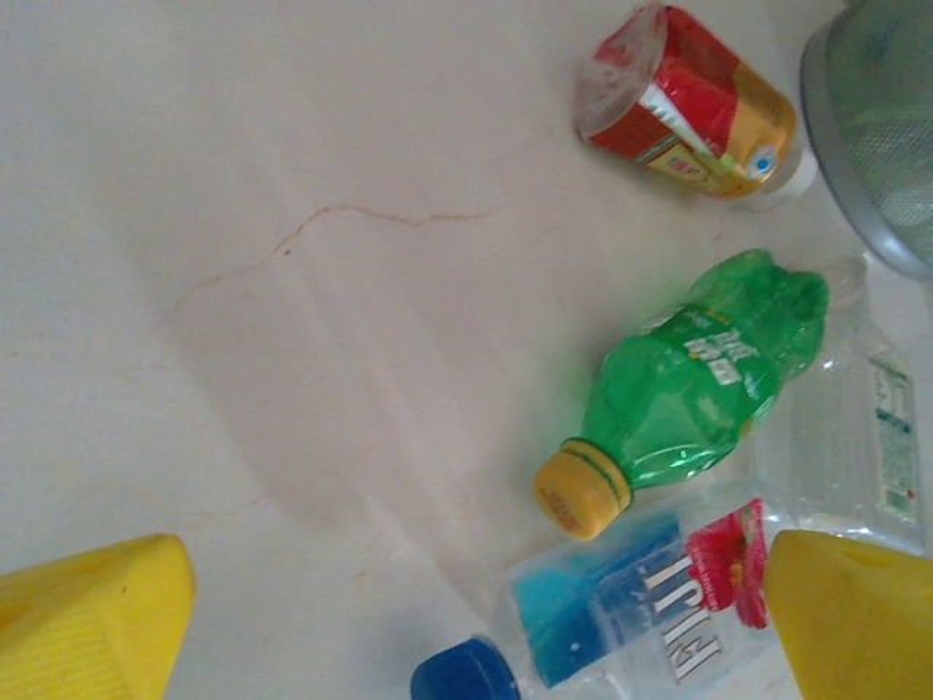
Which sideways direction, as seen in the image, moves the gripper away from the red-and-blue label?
Left

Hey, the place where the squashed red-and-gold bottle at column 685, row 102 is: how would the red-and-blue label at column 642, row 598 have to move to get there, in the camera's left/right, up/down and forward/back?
Right: 4.0 centimetres; up: 18.2 centimetres; forward: 6.9 centimetres

